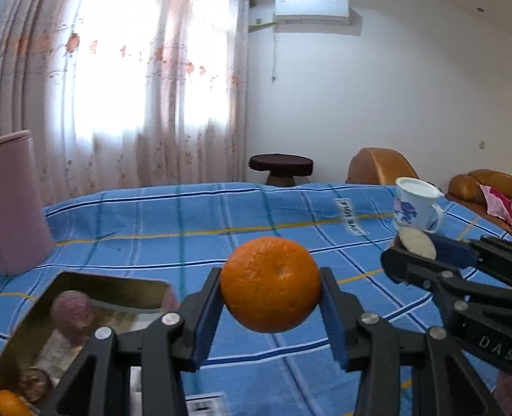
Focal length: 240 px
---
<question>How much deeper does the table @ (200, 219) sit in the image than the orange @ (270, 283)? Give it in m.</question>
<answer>0.31 m</answer>
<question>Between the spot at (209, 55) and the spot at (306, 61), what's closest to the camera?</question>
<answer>the spot at (209, 55)</answer>
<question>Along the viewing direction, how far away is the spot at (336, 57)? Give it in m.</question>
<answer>2.06 m</answer>
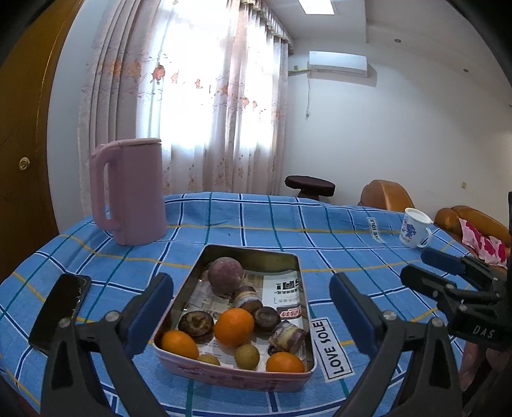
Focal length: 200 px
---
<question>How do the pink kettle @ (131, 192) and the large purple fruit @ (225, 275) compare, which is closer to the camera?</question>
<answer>the large purple fruit</answer>
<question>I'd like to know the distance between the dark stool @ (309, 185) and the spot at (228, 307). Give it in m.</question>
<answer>2.02 m</answer>
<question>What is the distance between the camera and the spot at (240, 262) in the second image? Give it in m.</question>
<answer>0.32 m</answer>
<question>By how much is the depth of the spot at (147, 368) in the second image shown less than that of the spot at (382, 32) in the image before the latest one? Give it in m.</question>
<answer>1.65 m</answer>
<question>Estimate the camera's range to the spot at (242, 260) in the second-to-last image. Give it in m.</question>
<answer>0.10 m</answer>
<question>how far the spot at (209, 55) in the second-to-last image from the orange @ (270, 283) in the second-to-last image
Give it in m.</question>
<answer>2.10 m</answer>
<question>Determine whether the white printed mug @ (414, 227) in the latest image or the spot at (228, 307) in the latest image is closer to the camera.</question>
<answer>the spot at (228, 307) in the latest image</answer>
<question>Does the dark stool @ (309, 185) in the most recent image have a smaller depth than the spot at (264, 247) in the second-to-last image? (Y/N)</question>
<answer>N</answer>
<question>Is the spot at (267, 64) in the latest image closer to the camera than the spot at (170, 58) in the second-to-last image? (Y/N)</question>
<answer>N</answer>
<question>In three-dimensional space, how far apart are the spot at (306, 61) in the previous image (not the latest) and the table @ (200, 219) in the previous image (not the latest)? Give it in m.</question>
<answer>2.47 m</answer>
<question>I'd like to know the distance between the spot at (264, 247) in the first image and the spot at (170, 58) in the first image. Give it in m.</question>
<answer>1.61 m</answer>
